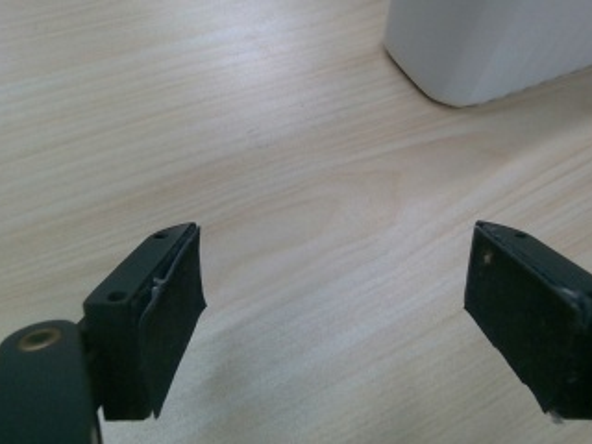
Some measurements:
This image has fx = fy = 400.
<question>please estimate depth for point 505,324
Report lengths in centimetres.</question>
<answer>8 centimetres</answer>
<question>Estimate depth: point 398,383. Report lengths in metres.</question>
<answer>0.13 metres</answer>
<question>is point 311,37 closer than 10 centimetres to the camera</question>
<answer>nope</answer>
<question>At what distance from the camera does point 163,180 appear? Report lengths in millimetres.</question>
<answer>167 millimetres</answer>
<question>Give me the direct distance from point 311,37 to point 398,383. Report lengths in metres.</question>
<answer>0.18 metres</answer>
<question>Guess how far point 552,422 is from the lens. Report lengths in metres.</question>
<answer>0.13 metres</answer>
